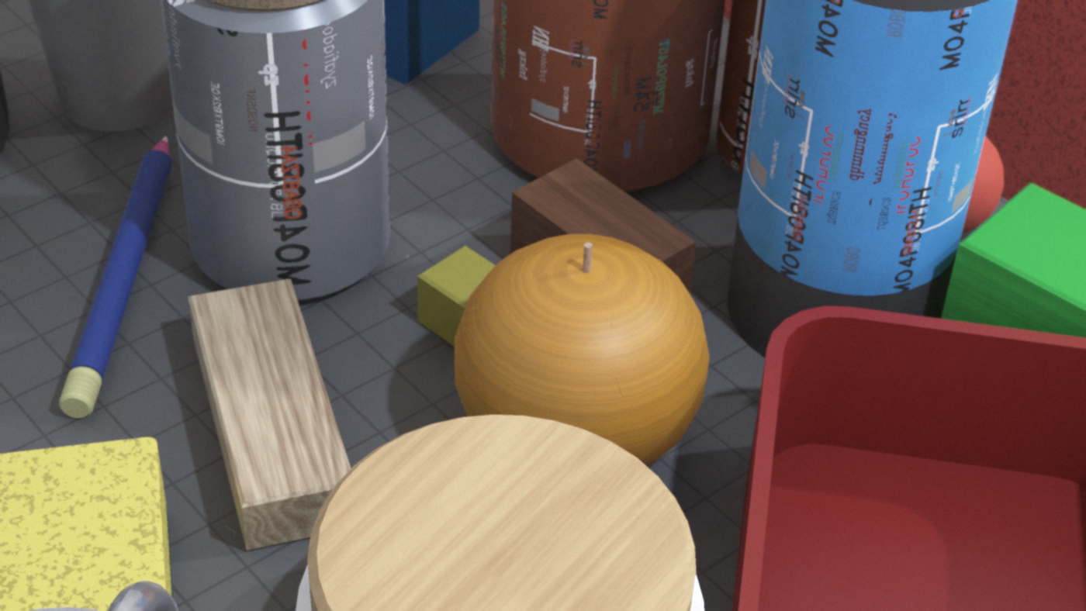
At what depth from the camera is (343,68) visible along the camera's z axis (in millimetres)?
600

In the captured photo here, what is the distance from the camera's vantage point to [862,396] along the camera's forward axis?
59.8cm

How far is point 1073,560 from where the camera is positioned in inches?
22.88

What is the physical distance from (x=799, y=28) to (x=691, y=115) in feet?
0.454

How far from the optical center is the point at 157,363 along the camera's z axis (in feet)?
2.091

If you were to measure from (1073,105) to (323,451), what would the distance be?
2.187ft

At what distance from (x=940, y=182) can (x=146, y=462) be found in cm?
26.0

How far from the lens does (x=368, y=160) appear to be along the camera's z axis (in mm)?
636

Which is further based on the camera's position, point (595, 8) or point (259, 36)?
point (595, 8)

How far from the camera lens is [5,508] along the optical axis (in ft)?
1.767

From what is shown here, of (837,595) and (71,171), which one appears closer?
(837,595)

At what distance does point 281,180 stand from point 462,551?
262 millimetres

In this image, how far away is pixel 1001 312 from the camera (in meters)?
0.604

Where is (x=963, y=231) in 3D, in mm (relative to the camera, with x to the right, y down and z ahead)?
(155, -27, 688)

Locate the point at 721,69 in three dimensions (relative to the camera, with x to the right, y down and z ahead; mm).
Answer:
(74, -98, 779)

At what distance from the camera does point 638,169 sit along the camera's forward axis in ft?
2.301

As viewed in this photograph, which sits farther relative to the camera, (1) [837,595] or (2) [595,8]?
(2) [595,8]

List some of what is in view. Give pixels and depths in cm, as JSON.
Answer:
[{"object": "block", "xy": [268, 409], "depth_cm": 59.2}]
